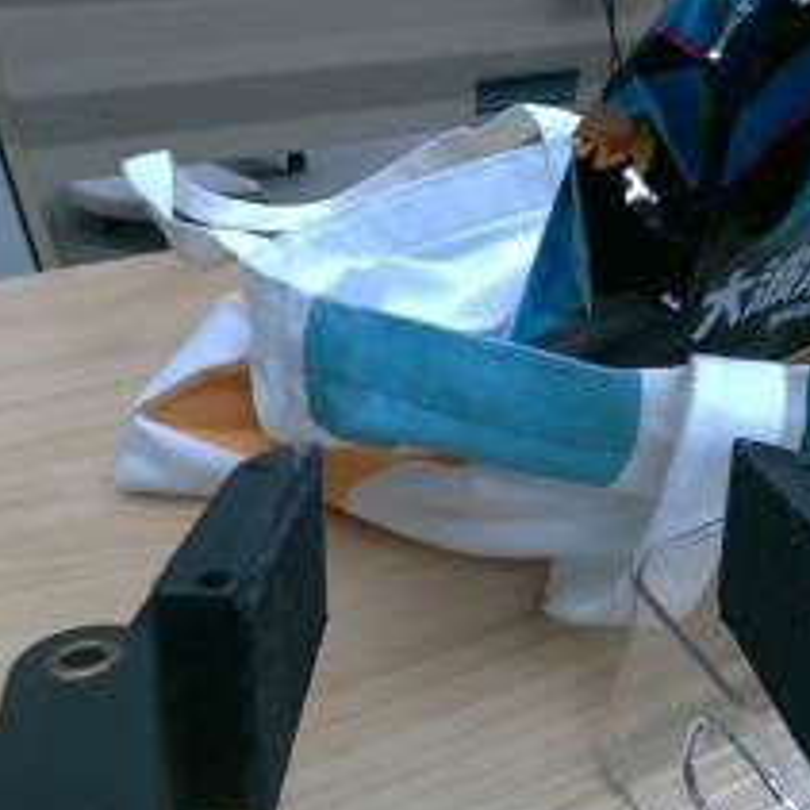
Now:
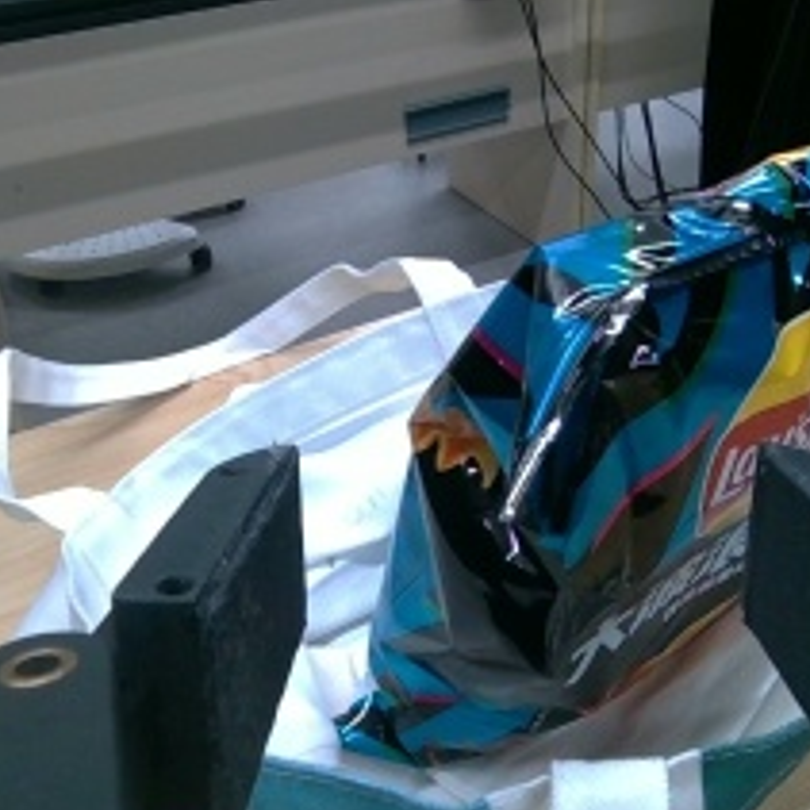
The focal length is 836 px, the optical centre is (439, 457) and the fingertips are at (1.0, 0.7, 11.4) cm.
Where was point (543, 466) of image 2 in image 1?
[718, 92]
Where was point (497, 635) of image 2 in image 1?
[630, 300]
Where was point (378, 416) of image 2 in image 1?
[494, 235]
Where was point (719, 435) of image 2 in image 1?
out of view
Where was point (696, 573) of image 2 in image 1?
[803, 278]
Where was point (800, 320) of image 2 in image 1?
out of view
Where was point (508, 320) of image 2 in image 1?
[685, 11]
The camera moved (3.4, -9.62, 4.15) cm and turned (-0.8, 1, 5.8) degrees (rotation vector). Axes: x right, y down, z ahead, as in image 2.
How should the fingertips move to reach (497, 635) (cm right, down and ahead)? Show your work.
Match in image 1: (630, 300)
Lens distortion: small
Without the rotation = (630, 300) rotated by (0.8, -1, -5.8) degrees = (598, 271)
Shift in y = 271 - 635 = -364 px
Pixels from centre = 271 - 457 = -186 px
Depth = (focal length * move down - pixels from centre * move ahead) / shift = (836 * (-9.62) - (-186) * 4.15) / (-364) = (-8042.32 - (-771.9)) / (-364) = -7270.42 / (-364) = 20.0 cm
Right of the camera = (x - centre x) * depth / focal length = (497 - 439) * 20.0 / 836 = 1.4 cm
Down from the camera = (y - centre y) * depth / focal length = (635 - 457) * 20.0 / 836 = 4.3 cm
Offset = (right, down, depth) - fingertips = (1.4, 4.3, 20.0) - (1.0, 0.7, 11.4) = (0.4, 3.6, 8.6) cm
Would the fingertips close on that exact spot? no
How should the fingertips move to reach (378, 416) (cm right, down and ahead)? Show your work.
Match in image 1: (494, 235)
Lens distortion: small
Without the rotation = (494, 235) rotated by (0.8, -1, -5.8) degrees = (456, 219)
Shift in y = 219 - 416 = -197 px
Pixels from centre = 219 - 457 = -238 px
Depth = (focal length * move down - pixels from centre * move ahead) / shift = (836 * (-9.62) - (-238) * 4.15) / (-197) = (-8042.32 - (-987.7)) / (-197) = -7054.62 / (-197) = 35.8 cm
Right of the camera = (x - centre x) * depth / focal length = (378 - 439) * 35.8 / 836 = -2.6 cm
Down from the camera = (y - centre y) * depth / focal length = (416 - 457) * 35.8 / 836 = -1.8 cm
Offset = (right, down, depth) - fingertips = (-2.6, -1.8, 35.8) - (1.0, 0.7, 11.4) = (-3.6, -2.5, 24.4) cm
Would the fingertips close on that exact spot? no
